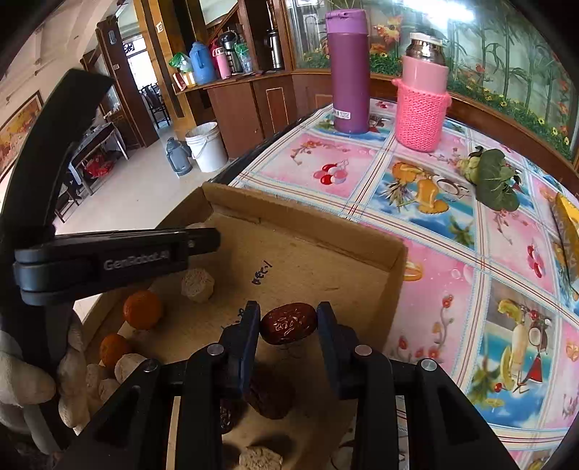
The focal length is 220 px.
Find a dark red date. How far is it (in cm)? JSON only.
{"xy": [288, 323], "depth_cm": 10.8}
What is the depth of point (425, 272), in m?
0.16
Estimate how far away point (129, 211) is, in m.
1.66
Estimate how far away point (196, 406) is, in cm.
4.7
